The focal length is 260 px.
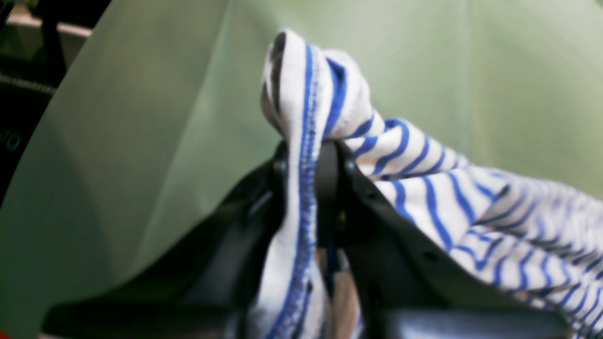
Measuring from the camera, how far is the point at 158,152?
0.195 m

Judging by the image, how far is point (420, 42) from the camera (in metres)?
0.263

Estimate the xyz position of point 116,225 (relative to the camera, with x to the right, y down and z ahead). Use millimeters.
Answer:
(-132, 37, 176)

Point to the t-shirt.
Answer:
(424, 188)

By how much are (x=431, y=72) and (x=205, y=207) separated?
0.243m

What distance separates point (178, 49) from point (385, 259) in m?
0.242

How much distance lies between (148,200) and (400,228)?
18.1cm

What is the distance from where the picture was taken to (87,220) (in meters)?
0.175

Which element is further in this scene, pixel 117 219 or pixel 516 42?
pixel 516 42

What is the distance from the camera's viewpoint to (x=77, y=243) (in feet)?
0.557

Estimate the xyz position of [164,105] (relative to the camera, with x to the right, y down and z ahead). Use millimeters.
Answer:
(-115, -54, 206)

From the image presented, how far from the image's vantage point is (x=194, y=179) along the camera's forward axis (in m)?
0.193

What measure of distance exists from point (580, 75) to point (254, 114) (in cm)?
35.7

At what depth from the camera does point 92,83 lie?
0.203 m

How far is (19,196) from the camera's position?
173 millimetres

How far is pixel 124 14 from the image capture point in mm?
225

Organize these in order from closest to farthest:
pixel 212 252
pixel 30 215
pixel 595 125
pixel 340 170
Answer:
pixel 212 252
pixel 340 170
pixel 30 215
pixel 595 125

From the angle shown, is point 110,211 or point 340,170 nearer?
point 340,170
